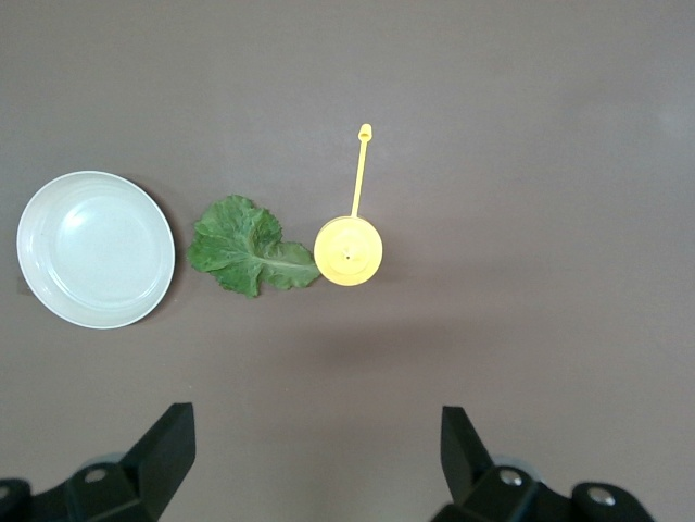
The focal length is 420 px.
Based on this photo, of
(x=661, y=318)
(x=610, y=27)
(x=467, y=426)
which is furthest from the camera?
(x=661, y=318)

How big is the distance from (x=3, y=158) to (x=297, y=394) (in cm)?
48.3

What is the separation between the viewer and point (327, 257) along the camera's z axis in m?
0.37

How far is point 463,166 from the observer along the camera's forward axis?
52.4 cm

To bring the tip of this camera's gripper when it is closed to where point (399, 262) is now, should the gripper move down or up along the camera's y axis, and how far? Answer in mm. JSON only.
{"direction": "up", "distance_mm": 60}

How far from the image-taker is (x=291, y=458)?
0.58m

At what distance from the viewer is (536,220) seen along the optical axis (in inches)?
20.96

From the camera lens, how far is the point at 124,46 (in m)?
0.51

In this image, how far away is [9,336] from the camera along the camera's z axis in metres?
0.56

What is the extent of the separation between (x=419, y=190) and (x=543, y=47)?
226mm

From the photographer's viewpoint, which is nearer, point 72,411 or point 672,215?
point 672,215

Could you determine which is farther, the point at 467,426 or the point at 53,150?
the point at 53,150

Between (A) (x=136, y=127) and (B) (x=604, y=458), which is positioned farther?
(B) (x=604, y=458)

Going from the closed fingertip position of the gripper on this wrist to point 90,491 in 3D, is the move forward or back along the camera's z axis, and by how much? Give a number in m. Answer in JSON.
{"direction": "back", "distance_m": 0.064}

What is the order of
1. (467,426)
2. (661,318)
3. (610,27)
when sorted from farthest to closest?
(661,318)
(610,27)
(467,426)

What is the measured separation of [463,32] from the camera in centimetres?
50.2

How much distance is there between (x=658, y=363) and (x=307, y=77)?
59.0cm

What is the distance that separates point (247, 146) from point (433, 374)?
15.07 inches

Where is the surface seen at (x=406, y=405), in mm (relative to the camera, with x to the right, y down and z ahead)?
(77, 193, 569)

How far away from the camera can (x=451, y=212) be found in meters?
0.53

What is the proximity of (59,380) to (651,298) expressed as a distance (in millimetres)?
801

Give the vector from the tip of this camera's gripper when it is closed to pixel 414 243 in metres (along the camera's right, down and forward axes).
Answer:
(0.093, -0.085, 0.374)

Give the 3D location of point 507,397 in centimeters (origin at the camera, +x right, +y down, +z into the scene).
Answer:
(21.3, 18.2, 56.6)

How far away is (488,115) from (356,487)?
0.53 meters

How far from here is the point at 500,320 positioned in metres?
0.55

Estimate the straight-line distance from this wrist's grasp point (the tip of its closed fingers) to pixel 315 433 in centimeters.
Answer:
45.0

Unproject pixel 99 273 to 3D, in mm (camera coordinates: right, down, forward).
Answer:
(-326, 14, 543)
